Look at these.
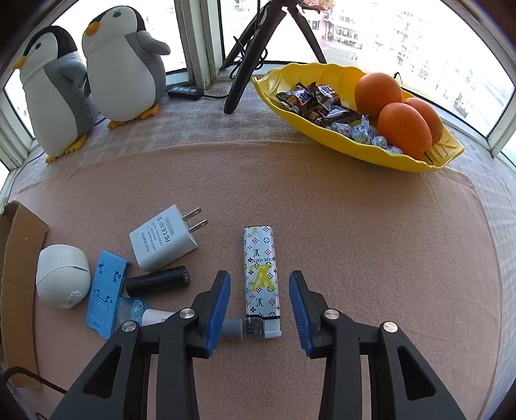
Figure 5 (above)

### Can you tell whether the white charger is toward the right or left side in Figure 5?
left

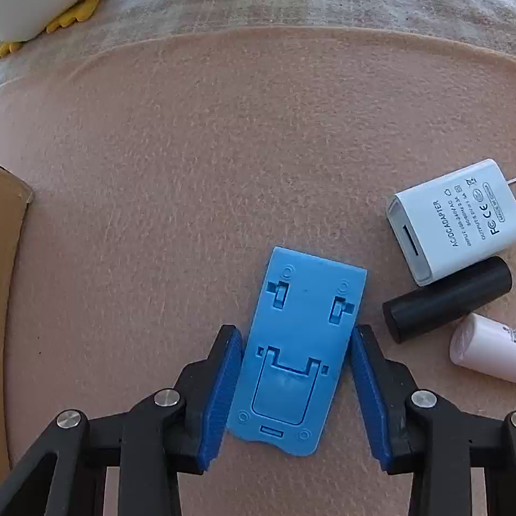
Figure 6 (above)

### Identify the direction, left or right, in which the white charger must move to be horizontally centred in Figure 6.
left

